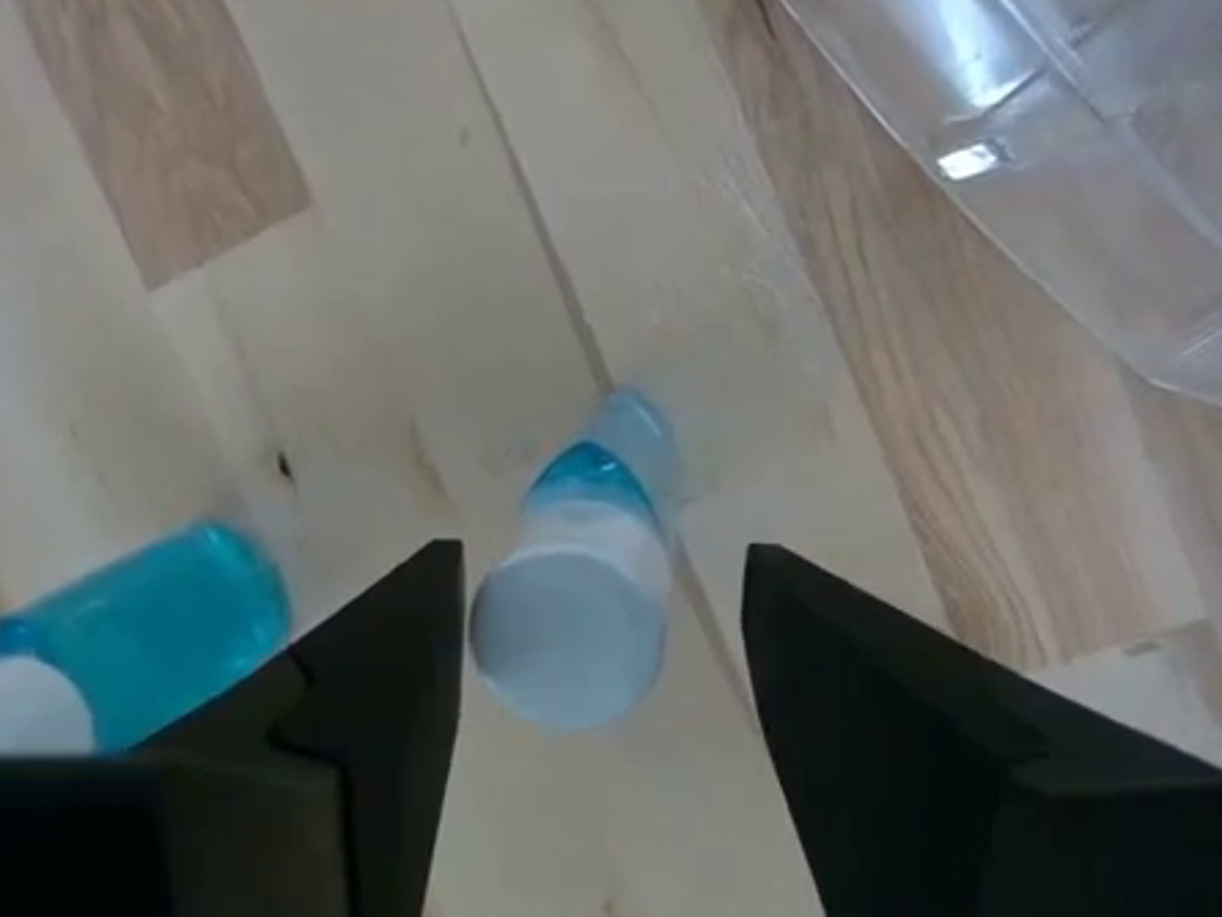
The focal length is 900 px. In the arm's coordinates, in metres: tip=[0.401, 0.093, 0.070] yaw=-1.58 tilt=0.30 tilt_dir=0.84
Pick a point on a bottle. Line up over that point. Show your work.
Bottle: pixel (569, 599)
Going straight down, the gripper lands at: (606, 578)
Gap right in the image ≈ -0.003 m
Gap up in the image ≈ 0.001 m
Image right, in the arm's axes = (cos(yaw), sin(yaw)) = (cos(-1.58), sin(-1.58)) = (-0.009, -1.000)
Image up, in the arm's axes = (-sin(yaw), cos(yaw)) = (1.000, -0.009)
Move = gap right × image right + gap up × image up = -0.003 × (-0.009, -1.000) + 0.001 × (1.000, -0.009) = (0.001, 0.003) m
Target = tip + move = (0.401, 0.093) + (0.001, 0.003) = (0.402, 0.096) m
Length of the move = √(0.001² + 0.003²) = 0.003 m
Already lined up (within 0.02 m)? 0.003 < 0.02, so yes
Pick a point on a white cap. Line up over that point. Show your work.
White cap: pixel (15, 712)
Going straight down, the gripper lands at: (606, 578)
Gap right in the image ≈ -0.089 m
Gap up in the image ≈ -0.029 m
Image right, in the arm's axes = (cos(yaw), sin(yaw)) = (cos(-1.58), sin(-1.58)) = (-0.009, -1.000)
Image up, in the arm's axes = (-sin(yaw), cos(yaw)) = (1.000, -0.009)
Move = gap right × image right + gap up × image up = -0.089 × (-0.009, -1.000) + (-0.029) × (1.000, -0.009) = (-0.028, 0.089) m
Target = tip + move = (0.401, 0.093) + (-0.028, 0.089) = (0.373, 0.182) m
Length of the move = √((-0.028)² + 0.089²) = 0.093 m
Already lined up (within 0.02 m)? 0.093 ≥ 0.02, so no
